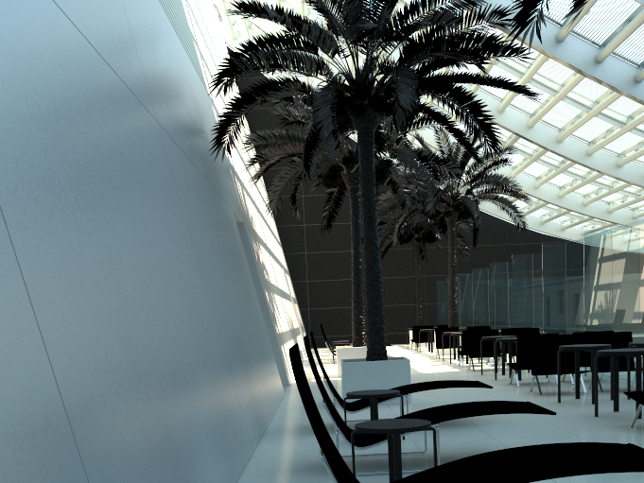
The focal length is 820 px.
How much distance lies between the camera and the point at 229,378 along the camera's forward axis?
25.8ft

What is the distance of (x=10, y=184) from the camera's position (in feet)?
11.2

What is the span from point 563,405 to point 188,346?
6332 millimetres

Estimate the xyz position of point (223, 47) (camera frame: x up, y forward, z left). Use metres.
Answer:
(7.14, 33.84, 3.69)

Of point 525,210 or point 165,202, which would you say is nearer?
point 165,202

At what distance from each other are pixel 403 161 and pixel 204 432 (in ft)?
37.9

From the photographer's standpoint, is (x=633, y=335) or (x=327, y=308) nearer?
(x=633, y=335)

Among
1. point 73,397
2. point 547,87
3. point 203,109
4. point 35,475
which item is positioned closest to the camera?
point 35,475

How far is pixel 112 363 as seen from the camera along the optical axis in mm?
3985

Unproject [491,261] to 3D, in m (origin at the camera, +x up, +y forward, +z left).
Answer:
(-0.86, 37.23, -7.56)

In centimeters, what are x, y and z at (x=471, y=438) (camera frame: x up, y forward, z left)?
(-198, 822, -153)

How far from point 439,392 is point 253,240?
6.33 metres

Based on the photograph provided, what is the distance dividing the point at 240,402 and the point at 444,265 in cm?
2975

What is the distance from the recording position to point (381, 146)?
589 inches

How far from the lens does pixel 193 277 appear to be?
7551 millimetres

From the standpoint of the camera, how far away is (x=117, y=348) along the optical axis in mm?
4182

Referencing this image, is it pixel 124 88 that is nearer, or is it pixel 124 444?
pixel 124 444

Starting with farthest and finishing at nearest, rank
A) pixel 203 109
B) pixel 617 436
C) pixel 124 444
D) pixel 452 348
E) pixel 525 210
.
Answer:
pixel 525 210
pixel 452 348
pixel 203 109
pixel 617 436
pixel 124 444

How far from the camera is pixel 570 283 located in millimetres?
17292

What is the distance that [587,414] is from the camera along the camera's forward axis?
31.6 ft

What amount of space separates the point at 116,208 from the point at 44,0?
117 centimetres

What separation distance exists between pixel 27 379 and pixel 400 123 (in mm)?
8570

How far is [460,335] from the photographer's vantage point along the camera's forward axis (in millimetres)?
20646
